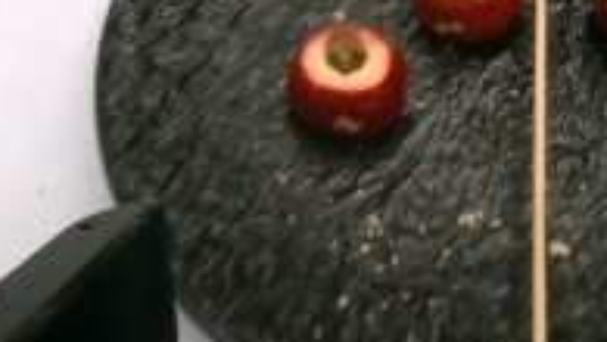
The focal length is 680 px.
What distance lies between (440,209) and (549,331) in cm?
3.9

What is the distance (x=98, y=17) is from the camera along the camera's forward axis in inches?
8.57

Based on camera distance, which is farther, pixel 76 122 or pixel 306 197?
pixel 76 122

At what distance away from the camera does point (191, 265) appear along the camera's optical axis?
0.493 ft

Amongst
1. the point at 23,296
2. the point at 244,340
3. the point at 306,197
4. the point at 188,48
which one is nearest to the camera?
the point at 23,296

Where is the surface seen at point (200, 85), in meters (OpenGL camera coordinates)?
(-0.026, 0.022, -0.181)

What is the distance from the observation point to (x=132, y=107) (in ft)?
0.567

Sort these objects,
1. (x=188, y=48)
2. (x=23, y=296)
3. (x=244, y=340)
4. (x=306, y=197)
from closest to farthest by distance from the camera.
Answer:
1. (x=23, y=296)
2. (x=244, y=340)
3. (x=306, y=197)
4. (x=188, y=48)

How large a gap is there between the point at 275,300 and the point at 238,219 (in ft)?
0.075

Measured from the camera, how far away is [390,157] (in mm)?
170

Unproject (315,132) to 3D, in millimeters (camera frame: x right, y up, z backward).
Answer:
(4, 10, -175)

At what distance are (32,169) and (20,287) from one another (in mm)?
128

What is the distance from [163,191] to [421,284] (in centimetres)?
6.3

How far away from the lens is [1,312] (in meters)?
0.069

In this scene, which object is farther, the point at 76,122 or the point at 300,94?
the point at 76,122

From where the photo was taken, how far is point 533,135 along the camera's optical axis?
167 millimetres

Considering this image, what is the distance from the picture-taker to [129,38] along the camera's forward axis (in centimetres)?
18.3

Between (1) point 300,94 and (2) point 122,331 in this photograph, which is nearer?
(2) point 122,331

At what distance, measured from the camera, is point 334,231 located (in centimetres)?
15.8

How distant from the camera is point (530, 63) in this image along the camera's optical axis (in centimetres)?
18.0

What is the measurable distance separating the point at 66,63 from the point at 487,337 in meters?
0.145

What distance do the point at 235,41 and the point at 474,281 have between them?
91mm

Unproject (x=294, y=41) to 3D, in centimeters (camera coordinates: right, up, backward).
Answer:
(-0.2, 3.6, -18.9)
